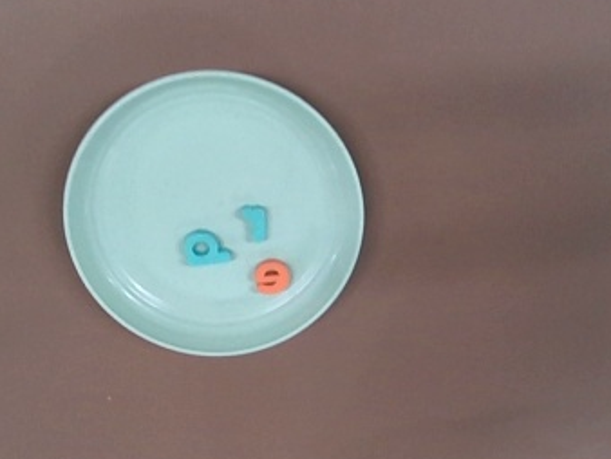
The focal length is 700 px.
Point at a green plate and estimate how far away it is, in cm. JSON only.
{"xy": [212, 181], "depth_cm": 47.5}
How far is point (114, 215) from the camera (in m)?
0.48
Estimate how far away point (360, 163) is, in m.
0.48
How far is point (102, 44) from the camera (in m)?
0.43
